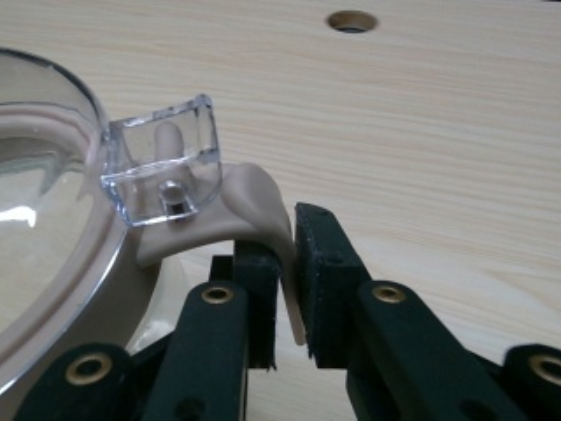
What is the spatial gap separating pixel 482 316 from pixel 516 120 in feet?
0.529

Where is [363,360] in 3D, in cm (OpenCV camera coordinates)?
(1.5, 2.8, 7.3)

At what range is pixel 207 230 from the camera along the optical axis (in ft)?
0.273

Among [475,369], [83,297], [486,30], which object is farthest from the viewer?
[486,30]

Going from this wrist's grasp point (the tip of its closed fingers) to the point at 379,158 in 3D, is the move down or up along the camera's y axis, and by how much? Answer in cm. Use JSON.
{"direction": "up", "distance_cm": 4.0}

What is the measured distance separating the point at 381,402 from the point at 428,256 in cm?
15.2

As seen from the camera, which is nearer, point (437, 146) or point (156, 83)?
point (437, 146)

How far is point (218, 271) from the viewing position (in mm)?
88

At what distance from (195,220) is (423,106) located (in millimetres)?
252

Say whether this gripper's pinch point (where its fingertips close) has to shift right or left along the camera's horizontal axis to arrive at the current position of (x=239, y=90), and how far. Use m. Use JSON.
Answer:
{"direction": "left", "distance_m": 0.032}

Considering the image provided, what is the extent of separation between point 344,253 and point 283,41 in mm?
316

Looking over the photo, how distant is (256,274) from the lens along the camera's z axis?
7.8cm

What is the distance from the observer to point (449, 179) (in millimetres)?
241

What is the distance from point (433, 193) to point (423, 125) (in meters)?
0.064

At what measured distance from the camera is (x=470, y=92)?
300mm

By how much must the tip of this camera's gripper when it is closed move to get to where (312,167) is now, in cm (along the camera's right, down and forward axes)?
(2.1, -3.4, 13.4)

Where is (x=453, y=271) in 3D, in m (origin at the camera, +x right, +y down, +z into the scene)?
(0.087, 0.031, 0.201)

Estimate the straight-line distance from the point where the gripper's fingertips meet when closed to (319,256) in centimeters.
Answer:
3.5

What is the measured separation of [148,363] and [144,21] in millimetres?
403

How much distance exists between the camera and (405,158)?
0.253m

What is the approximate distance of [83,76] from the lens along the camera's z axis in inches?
12.38

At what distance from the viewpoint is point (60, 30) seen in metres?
0.369

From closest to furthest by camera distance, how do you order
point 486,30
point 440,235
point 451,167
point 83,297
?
point 83,297, point 440,235, point 451,167, point 486,30

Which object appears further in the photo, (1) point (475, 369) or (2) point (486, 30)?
(2) point (486, 30)

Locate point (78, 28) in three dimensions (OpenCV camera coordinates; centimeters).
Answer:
(-20.7, -18.6, 37.1)

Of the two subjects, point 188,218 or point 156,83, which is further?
point 156,83

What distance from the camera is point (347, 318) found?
0.078 meters
